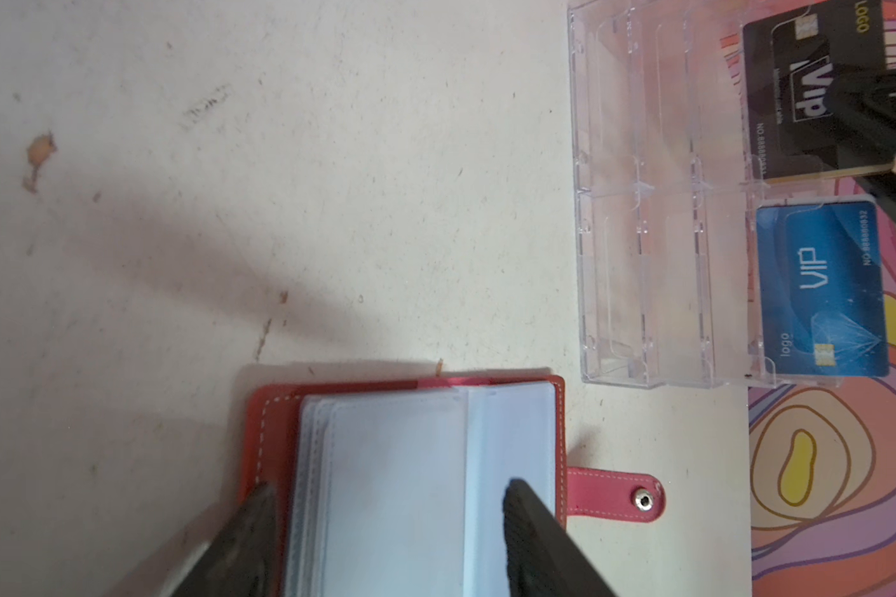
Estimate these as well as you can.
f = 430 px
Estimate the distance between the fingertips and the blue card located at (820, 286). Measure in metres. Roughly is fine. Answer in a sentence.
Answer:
Measured from the fingertips, the blue card located at (820, 286) is 0.27 m away.
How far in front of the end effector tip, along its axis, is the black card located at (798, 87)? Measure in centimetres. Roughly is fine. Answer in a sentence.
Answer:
The approach-axis offset between the TCP and the black card located at (798, 87) is 18 cm.
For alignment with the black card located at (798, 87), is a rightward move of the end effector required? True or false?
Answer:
true
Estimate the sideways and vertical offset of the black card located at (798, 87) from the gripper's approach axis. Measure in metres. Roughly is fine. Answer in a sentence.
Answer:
It's 0.22 m right and 0.06 m up in the gripper's frame.
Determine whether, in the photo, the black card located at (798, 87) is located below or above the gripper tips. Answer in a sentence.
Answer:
In the photo, the black card located at (798, 87) is above the gripper tips.
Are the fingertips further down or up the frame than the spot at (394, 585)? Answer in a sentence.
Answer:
The fingertips are further up in the frame.
